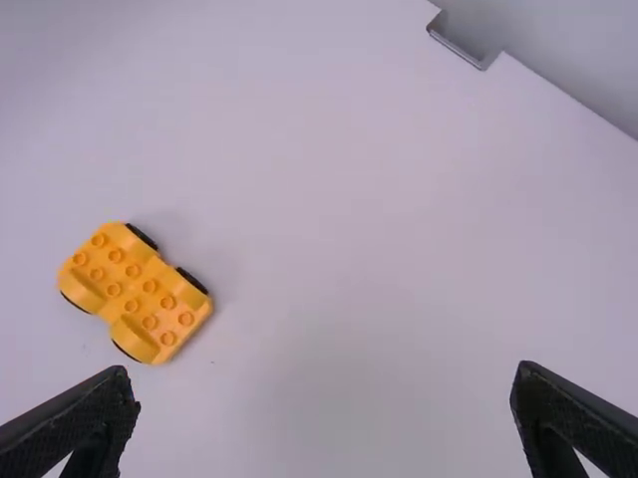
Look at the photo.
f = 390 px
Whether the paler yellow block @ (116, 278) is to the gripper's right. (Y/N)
N
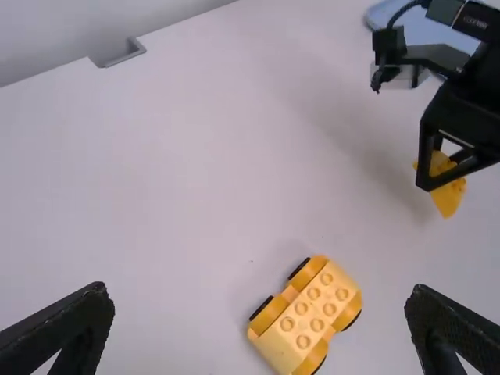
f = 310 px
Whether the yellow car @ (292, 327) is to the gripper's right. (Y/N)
Y
